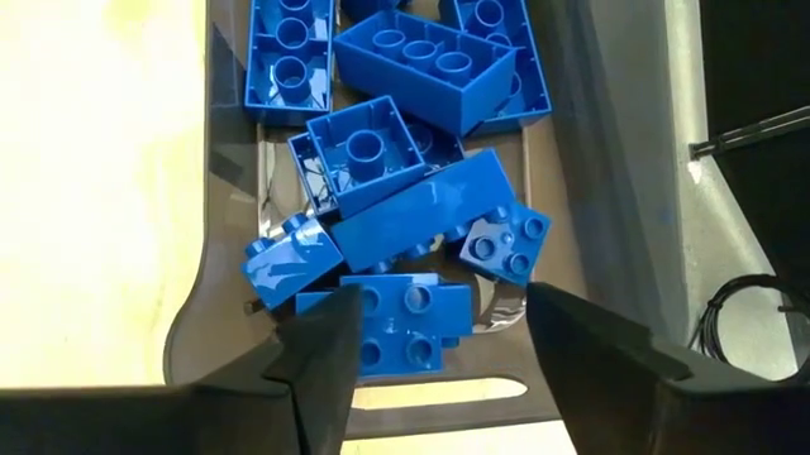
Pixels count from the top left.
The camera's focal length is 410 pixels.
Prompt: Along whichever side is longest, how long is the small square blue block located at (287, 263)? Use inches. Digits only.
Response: 1.2

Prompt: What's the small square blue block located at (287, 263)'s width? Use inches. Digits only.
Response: 0.8

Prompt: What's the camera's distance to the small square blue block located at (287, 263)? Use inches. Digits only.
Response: 5.7

